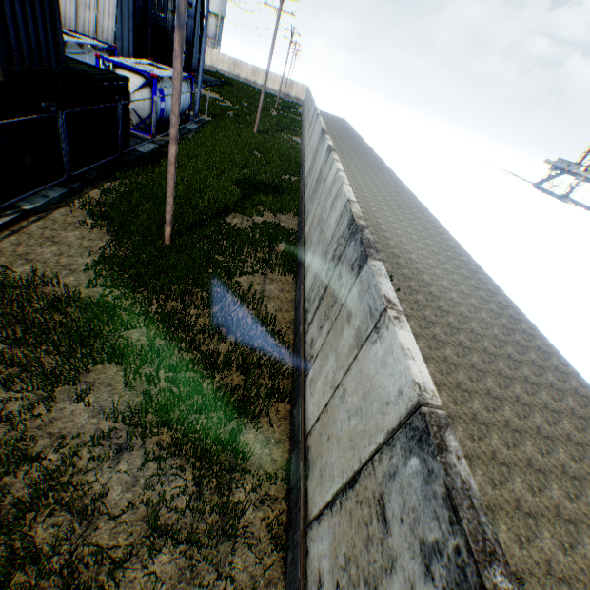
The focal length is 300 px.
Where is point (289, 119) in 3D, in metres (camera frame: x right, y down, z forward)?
(-0.69, -23.83, 41.45)

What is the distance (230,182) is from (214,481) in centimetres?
1291

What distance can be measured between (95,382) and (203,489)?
2.82 meters

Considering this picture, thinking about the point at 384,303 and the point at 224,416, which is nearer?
the point at 384,303

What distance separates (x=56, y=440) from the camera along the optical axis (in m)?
4.76

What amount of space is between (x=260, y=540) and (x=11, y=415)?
4352 mm

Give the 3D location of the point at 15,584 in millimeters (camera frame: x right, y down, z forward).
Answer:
(-3071, 3184, 3324)

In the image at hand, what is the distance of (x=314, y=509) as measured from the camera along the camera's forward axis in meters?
3.92

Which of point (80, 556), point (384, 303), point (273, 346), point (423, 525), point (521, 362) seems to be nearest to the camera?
point (423, 525)

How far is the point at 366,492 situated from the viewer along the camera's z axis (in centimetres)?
284

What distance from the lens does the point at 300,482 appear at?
15.1ft

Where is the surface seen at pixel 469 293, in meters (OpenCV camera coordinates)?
(8.11, -0.08, 14.13)

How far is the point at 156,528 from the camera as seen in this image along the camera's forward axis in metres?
4.22

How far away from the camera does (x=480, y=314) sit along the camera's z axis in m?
12.7

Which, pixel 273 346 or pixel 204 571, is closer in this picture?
pixel 204 571

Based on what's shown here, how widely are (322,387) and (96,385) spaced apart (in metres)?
4.17

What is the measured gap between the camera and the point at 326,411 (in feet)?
14.4

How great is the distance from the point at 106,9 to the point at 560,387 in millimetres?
38225

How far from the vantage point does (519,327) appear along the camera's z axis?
1287 cm

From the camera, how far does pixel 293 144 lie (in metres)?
29.1

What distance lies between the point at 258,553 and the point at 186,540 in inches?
41.8

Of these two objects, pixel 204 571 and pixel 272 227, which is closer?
pixel 204 571

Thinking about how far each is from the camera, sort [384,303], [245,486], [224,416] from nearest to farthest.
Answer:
[384,303], [245,486], [224,416]
